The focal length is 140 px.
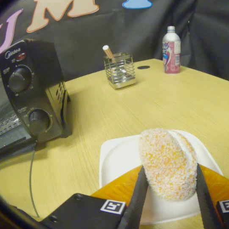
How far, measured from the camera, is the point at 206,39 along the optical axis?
0.57m

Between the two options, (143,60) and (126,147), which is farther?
(143,60)

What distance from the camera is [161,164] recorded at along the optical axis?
0.12 meters

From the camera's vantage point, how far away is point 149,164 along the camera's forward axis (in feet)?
0.40

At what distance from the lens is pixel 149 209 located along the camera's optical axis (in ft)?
0.35

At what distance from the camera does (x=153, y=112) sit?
269 millimetres

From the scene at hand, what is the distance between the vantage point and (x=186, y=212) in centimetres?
9.2

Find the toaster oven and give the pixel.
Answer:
(14, 102)

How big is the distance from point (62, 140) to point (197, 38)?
0.91 metres

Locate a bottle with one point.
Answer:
[171, 50]

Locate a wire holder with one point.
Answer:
(120, 70)

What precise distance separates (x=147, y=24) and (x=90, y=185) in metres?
0.79

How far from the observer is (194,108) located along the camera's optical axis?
239 millimetres

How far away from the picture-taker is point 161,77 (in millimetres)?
431

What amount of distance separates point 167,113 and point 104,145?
5.52 inches

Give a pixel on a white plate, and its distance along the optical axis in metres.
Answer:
[118,157], 0.175 metres

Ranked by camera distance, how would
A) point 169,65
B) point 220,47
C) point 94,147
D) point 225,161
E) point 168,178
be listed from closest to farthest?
point 168,178 → point 225,161 → point 94,147 → point 169,65 → point 220,47

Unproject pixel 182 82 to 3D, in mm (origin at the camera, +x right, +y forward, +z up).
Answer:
(190, 356, 108)

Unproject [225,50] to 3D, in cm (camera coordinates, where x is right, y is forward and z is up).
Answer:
(55.6, 49.9, 41.9)

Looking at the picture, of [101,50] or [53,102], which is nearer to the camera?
[53,102]

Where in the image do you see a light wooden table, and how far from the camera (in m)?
[195,103], 0.252 m

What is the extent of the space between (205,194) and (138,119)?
0.21 metres
